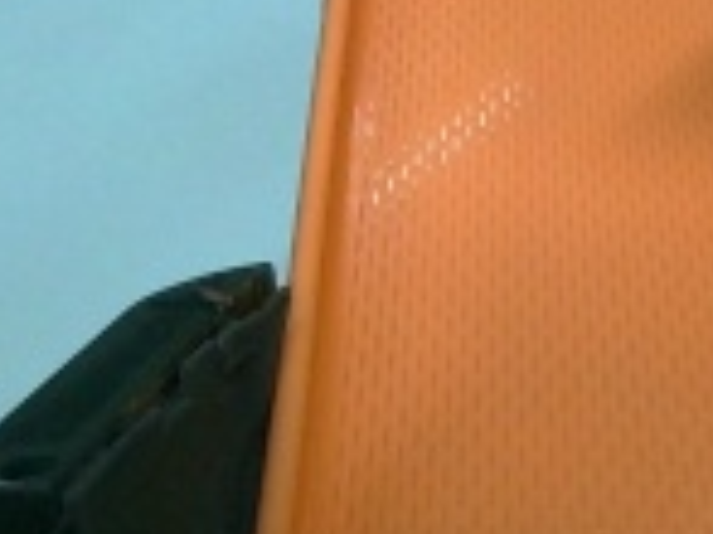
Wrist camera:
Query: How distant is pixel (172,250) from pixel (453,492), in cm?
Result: About 23.0cm, straight-line.
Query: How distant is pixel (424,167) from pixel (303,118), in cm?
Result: About 23.0cm, straight-line.
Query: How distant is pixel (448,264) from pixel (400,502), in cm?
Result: About 2.5cm, straight-line.
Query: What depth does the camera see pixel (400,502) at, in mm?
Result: I'd estimate 92mm.
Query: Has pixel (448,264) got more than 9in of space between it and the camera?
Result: no
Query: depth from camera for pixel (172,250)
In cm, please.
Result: The depth is 31.4cm.
